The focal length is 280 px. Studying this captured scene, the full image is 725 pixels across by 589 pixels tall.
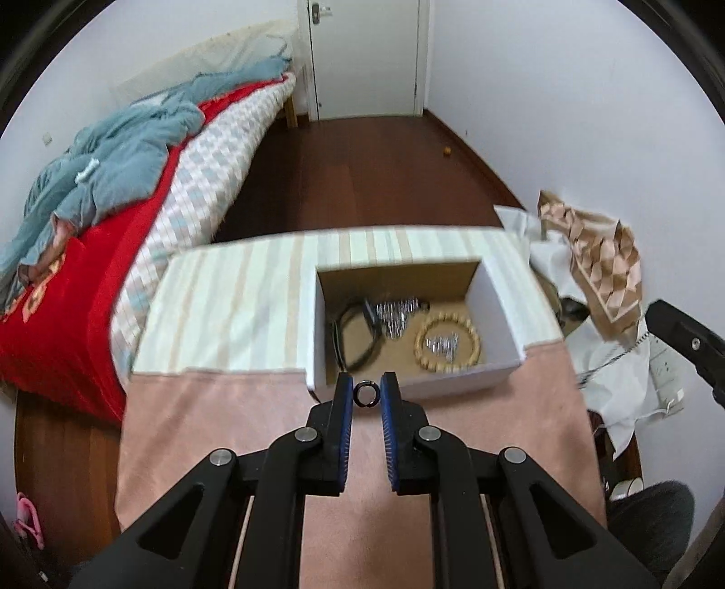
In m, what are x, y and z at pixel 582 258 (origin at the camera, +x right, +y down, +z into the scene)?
(0.677, -0.153, 0.661)

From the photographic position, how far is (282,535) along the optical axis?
0.04m

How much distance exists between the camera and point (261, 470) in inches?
2.68

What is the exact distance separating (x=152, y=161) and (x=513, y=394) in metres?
0.81

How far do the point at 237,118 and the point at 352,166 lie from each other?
754 mm

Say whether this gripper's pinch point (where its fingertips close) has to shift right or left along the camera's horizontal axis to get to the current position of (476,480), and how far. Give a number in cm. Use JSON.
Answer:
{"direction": "right", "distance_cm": 2.9}

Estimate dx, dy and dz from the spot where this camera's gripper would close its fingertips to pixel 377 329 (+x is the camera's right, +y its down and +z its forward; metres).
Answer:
(0.014, -0.013, 0.150)

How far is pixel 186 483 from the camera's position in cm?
5.2

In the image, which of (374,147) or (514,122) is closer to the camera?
(514,122)

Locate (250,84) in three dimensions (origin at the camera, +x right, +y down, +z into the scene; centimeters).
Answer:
(-63.5, -124.3, 108.0)

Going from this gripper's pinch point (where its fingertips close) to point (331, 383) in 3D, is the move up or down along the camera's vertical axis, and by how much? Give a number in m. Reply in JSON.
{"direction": "down", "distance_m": 0.041}

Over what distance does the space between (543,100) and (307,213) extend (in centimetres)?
112.3

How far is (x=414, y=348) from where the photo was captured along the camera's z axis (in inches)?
11.63

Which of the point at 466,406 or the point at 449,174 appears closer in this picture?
the point at 466,406

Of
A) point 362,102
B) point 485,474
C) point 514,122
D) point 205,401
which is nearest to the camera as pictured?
point 485,474

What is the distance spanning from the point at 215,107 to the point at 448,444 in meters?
1.34

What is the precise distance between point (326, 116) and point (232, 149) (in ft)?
5.55

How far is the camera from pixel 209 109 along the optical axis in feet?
2.75

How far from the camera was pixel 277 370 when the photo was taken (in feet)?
0.93

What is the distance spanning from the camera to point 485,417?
25.1 centimetres

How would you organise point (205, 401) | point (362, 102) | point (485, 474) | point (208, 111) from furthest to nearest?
point (362, 102), point (208, 111), point (205, 401), point (485, 474)

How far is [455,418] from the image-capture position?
0.827 feet

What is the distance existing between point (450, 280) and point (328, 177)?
122.8 centimetres

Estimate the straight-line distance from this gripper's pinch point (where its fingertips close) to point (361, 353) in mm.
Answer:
163

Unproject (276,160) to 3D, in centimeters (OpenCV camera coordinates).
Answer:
(-53.9, -90.1, 146.6)

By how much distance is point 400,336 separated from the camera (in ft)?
1.00

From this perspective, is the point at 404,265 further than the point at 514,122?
No
